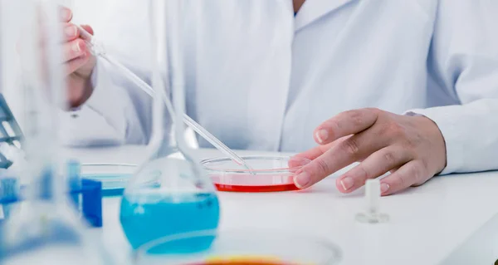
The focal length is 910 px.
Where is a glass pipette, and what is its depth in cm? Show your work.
Location: (149, 91)
Edge pixels: (76, 25), (251, 171)
Apparent size = √((251 - 76)² + (171 - 25)²) = 228 px
Actual size ≈ 21.1 cm
Distance from the camera = focal length · actual size / apparent size = 910 · 21.1 / 228 = 84.2 cm
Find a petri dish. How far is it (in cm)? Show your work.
Location: (256, 174)
Edge pixels: (207, 174), (310, 161)
Apparent size = √((310 - 207)² + (174 - 161)²) = 104 px
Actual size ≈ 9.1 cm
Distance from the camera = focal length · actual size / apparent size = 910 · 9.1 / 104 = 79.6 cm
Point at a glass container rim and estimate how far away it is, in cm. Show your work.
Location: (255, 158)
Edge pixels: (201, 164), (310, 161)
Apparent size = √((310 - 201)² + (164 - 161)²) = 109 px
Actual size ≈ 10.2 cm
Distance from the camera = focal length · actual size / apparent size = 910 · 10.2 / 109 = 85.2 cm
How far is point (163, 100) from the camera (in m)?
0.606
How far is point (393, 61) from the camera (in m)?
1.145
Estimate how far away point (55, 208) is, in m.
0.526
